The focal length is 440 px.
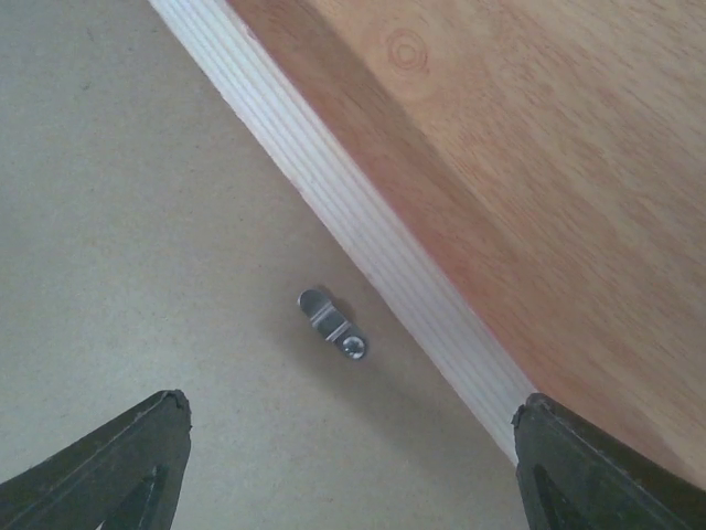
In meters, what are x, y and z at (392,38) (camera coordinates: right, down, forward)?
(0.012, -0.061, 0.118)

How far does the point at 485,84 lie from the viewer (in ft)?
0.377

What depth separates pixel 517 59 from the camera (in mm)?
113

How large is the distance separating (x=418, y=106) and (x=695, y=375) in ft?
0.335

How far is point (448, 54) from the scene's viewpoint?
0.116m

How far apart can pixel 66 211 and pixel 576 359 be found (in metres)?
0.161

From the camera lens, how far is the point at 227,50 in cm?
10.6

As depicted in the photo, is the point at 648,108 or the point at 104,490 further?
the point at 648,108

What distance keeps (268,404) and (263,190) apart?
6.5 cm

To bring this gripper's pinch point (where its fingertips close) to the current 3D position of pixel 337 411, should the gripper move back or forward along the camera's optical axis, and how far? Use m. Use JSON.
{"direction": "forward", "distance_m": 0.034}

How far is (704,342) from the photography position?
11.1cm

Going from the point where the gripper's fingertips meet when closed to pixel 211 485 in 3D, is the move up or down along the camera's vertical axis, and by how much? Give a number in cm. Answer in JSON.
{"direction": "down", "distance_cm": 3.8}

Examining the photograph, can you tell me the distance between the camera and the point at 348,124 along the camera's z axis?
122 mm

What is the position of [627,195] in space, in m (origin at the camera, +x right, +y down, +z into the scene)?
(0.072, -0.017, 0.112)

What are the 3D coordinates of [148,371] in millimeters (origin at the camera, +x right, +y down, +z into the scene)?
(-65, 35, 139)

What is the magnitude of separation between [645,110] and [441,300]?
0.236 feet

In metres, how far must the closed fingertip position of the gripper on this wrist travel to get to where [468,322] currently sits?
0.034

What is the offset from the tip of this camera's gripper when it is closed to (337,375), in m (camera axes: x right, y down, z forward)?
(-0.004, 0.000, 0.033)

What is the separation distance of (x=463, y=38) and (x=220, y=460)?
0.472 feet

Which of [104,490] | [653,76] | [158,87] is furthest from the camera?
[158,87]

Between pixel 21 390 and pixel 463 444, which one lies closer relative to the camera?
pixel 463 444

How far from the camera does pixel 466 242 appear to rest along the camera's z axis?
119 millimetres

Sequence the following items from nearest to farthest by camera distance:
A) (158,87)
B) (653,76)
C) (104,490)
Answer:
(104,490), (653,76), (158,87)

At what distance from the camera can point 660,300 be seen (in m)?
0.112

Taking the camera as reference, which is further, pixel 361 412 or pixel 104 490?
pixel 361 412

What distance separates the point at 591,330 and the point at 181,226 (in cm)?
12.1

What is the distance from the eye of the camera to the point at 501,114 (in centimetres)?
11.5
